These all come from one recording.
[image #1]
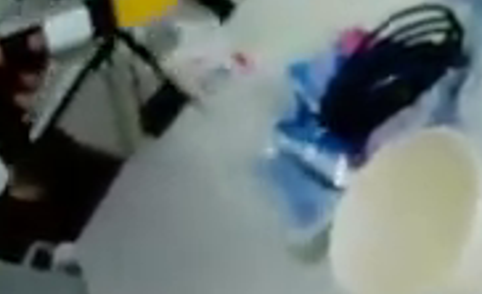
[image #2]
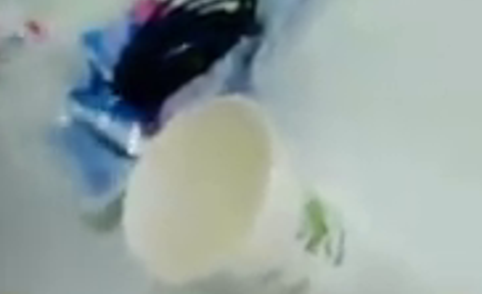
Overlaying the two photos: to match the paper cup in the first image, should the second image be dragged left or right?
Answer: right
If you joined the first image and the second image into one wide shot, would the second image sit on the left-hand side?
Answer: no
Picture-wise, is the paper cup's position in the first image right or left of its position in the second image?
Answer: right
